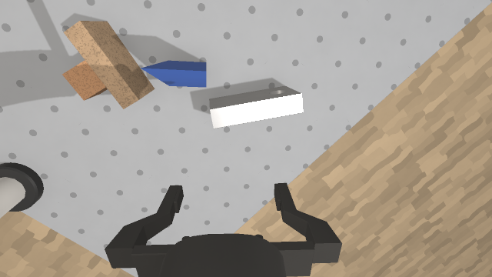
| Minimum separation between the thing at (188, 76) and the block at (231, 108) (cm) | 2.1 |
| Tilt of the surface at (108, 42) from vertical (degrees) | 10 |
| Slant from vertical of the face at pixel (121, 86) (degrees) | 80 |
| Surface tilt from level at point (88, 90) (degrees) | 0 |
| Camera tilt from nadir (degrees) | 21 |
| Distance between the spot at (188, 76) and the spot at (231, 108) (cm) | 9.5 |
